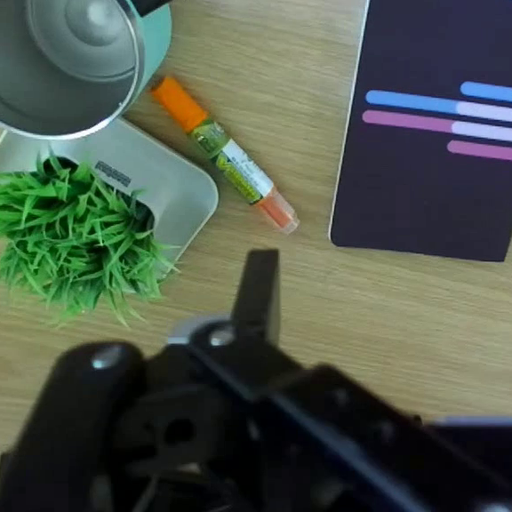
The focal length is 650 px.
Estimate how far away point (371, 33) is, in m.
0.401
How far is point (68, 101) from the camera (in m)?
0.345
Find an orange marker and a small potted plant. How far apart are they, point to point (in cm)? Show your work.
Orange marker: at (228, 156), depth ≈ 41.7 cm
Small potted plant: at (72, 236), depth ≈ 37.3 cm
Difference in the image plane ≈ 9.5 cm
Depth difference = 41.7 - 37.3 = 4.4 cm
Distance = √(difference in the image plane² + depth difference²) = √(9.5² + 4.4²) = 10.5 cm
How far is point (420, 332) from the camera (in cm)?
50.6
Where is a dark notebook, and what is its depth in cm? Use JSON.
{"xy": [428, 202], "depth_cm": 44.8}
